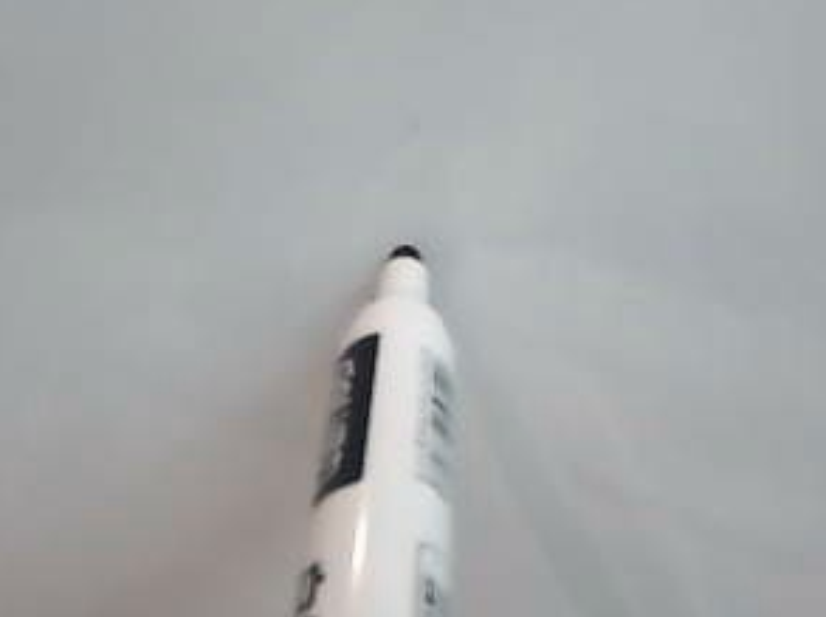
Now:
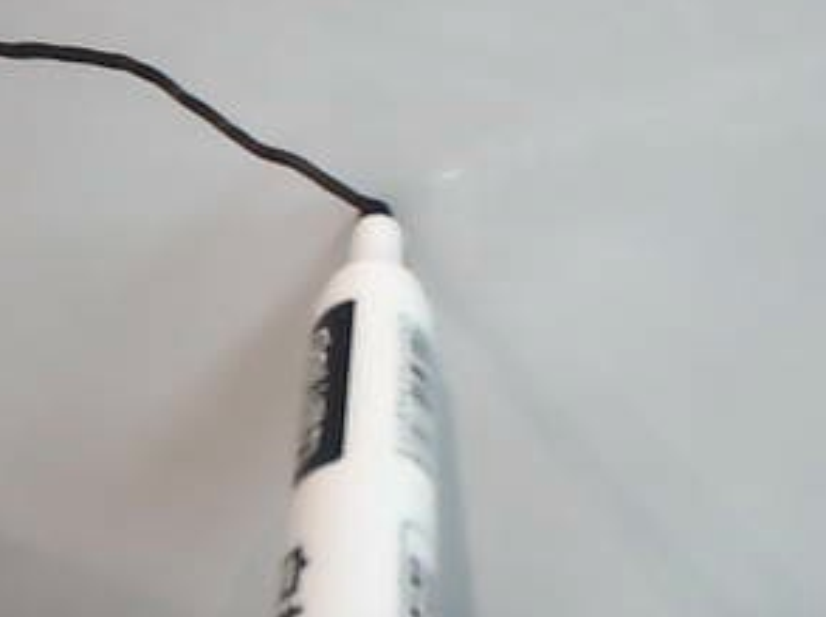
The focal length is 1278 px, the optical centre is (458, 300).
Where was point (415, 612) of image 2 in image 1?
moved
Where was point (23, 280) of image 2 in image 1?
out of view
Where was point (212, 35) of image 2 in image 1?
out of view
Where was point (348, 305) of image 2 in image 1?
moved
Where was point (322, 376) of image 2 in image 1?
moved
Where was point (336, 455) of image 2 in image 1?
moved
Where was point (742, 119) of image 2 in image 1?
out of view
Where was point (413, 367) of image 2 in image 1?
moved
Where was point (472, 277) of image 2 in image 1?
out of view
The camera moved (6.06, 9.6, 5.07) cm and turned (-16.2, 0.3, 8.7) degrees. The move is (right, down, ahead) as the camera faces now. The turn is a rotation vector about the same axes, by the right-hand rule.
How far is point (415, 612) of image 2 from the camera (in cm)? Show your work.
In image 1: it moved, so can't triangulate
Estimated depth ≈ 11.1 cm
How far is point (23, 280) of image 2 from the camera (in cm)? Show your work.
In image 1: out of view, so can't triangulate
Estimated depth ≈ 22.1 cm
